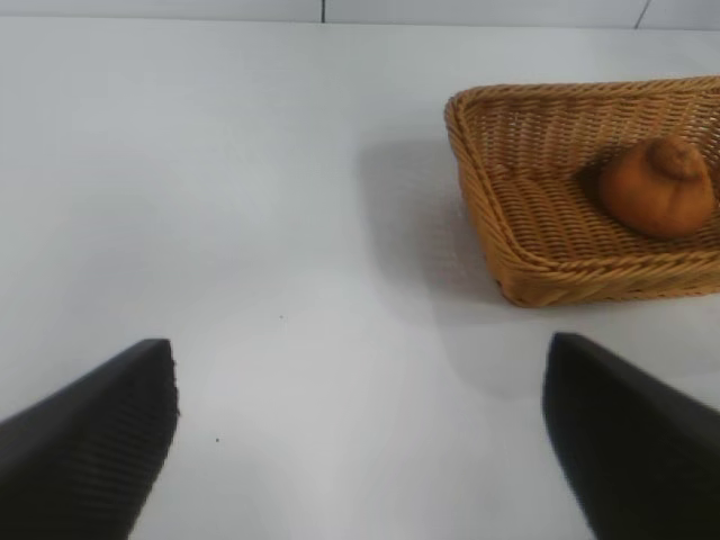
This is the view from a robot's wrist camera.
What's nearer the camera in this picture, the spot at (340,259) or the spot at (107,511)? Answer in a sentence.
The spot at (107,511) is closer to the camera.
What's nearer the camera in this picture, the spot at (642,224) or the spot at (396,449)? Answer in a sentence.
The spot at (396,449) is closer to the camera.
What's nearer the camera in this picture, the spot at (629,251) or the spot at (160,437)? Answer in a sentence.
The spot at (160,437) is closer to the camera.
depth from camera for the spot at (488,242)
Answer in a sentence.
Its depth is about 0.406 meters.
